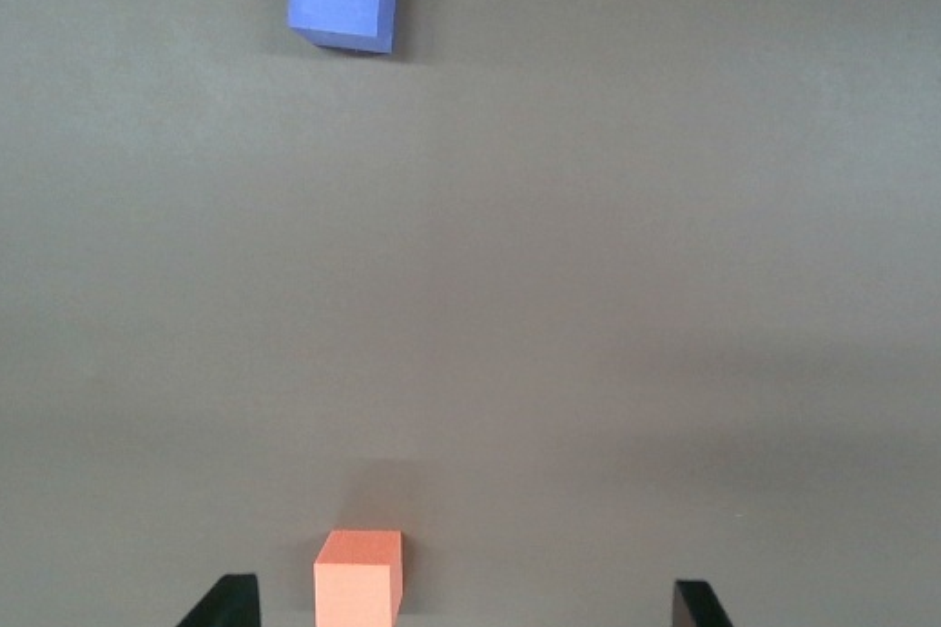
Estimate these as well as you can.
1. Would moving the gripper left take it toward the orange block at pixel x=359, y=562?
Yes.
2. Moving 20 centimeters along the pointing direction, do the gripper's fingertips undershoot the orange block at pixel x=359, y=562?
Yes.
